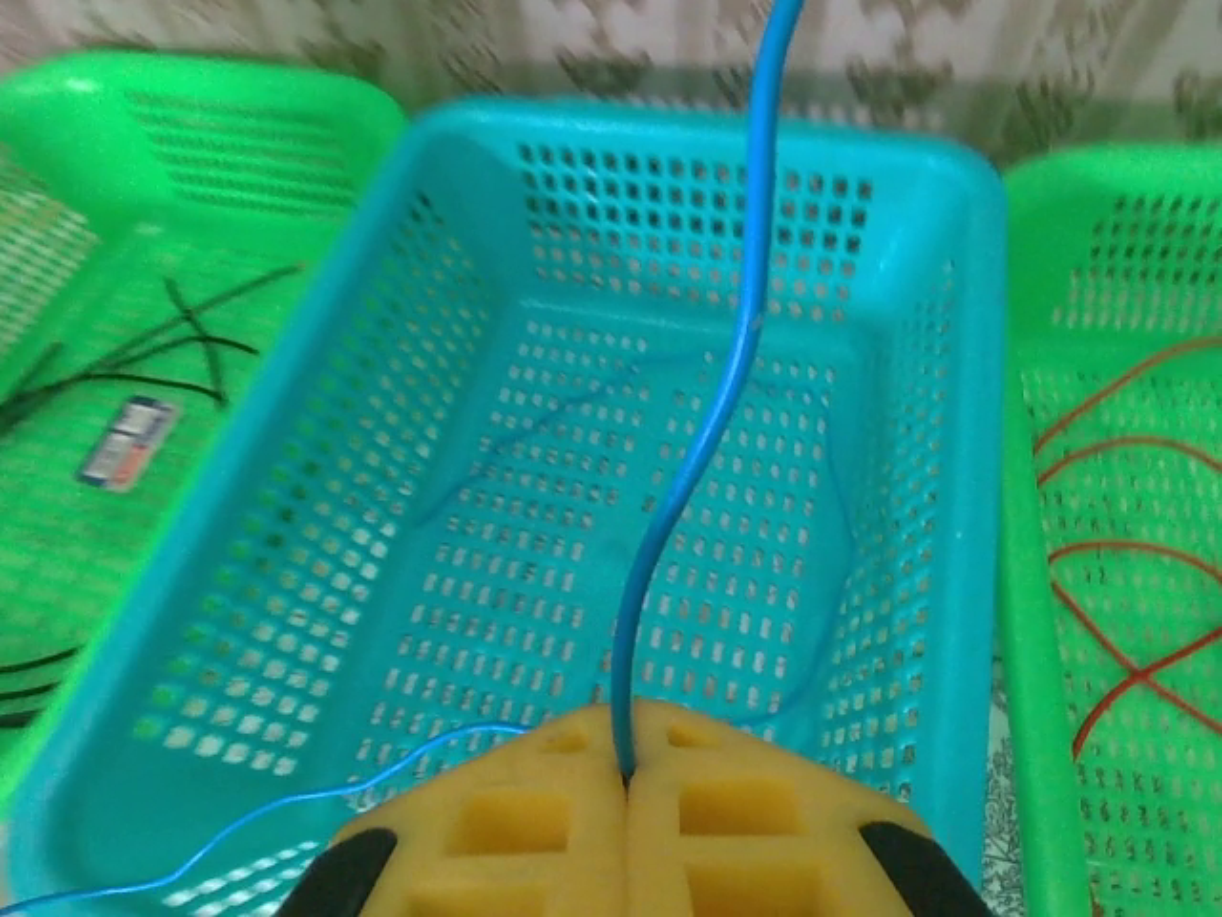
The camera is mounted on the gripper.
What's the span of the sticker @ 142,425 along its longest direction?
Options: 11 centimeters | 5 centimeters | 3 centimeters | 21 centimeters
5 centimeters
Between the sticker @ 142,425 and the green basket @ 1114,224, which is further from where the shot was taken?
Options: the sticker | the green basket
the sticker
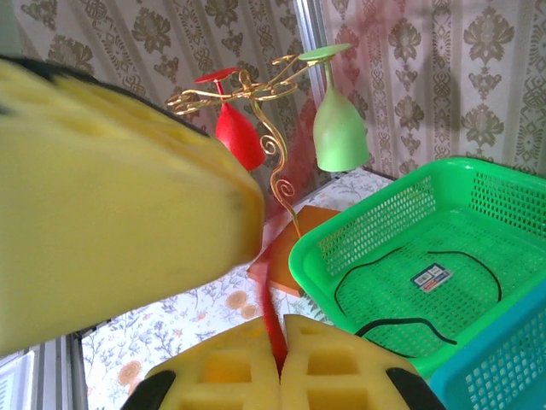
Between the green basket @ 410,269 and the blue basket @ 497,373, which is further from where the shot was taken?
Options: the green basket | the blue basket
the green basket
